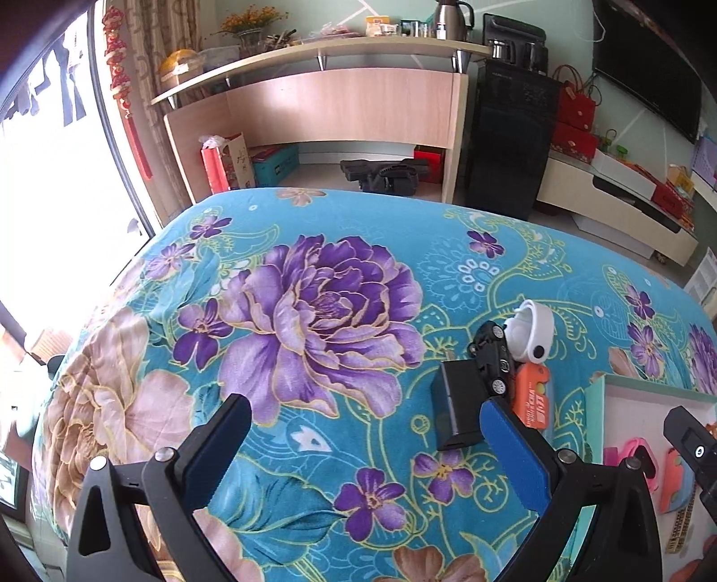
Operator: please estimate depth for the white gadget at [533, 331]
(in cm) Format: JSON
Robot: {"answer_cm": 17.4}
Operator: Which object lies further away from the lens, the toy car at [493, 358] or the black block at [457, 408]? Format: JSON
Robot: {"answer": "toy car"}
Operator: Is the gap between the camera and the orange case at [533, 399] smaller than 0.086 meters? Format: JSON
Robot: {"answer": false}
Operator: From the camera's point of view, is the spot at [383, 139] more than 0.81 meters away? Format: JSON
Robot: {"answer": true}
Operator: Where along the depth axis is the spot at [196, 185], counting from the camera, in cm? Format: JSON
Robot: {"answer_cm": 108.4}
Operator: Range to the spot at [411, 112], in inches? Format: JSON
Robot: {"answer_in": 39.2}
